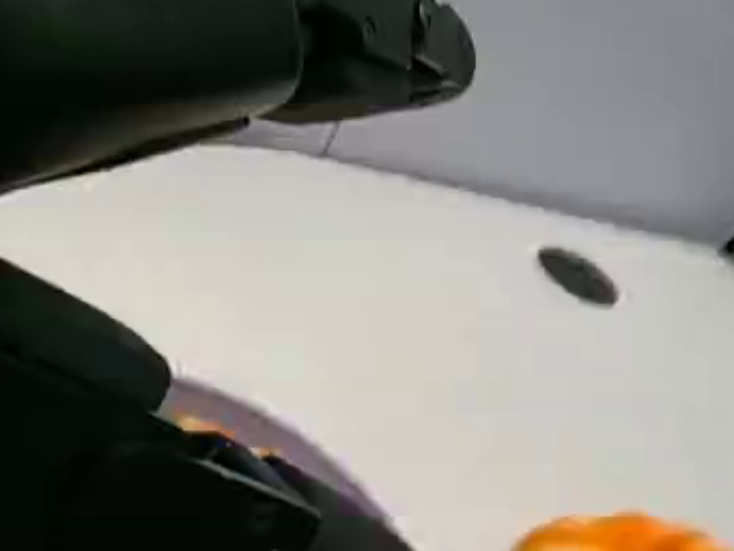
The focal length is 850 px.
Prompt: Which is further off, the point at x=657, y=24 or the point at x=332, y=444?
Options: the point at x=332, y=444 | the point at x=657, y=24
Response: the point at x=657, y=24

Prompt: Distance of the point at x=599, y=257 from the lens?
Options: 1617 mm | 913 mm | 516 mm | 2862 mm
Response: 516 mm

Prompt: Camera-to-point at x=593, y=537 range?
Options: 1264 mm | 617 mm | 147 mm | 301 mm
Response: 301 mm

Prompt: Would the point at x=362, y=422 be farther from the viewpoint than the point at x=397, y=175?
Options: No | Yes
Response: No

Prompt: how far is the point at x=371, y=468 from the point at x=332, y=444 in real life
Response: 17 mm

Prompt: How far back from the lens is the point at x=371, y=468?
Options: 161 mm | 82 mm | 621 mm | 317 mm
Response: 317 mm

